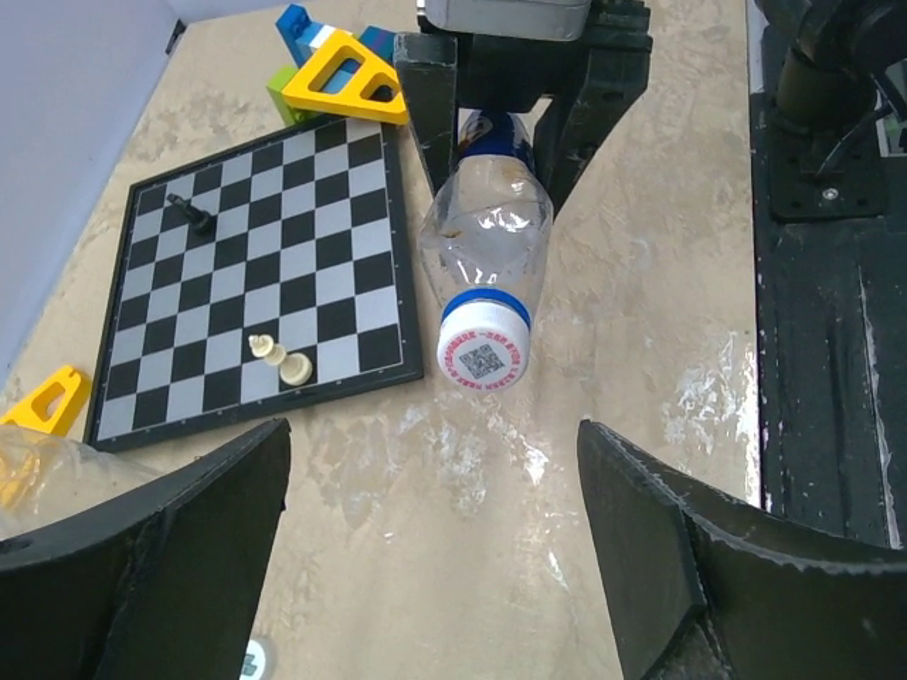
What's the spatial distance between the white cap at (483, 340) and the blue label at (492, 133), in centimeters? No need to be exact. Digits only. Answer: 12
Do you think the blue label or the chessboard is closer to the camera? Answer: blue label
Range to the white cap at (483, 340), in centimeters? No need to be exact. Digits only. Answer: 17
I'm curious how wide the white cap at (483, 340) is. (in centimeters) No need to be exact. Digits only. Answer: 3
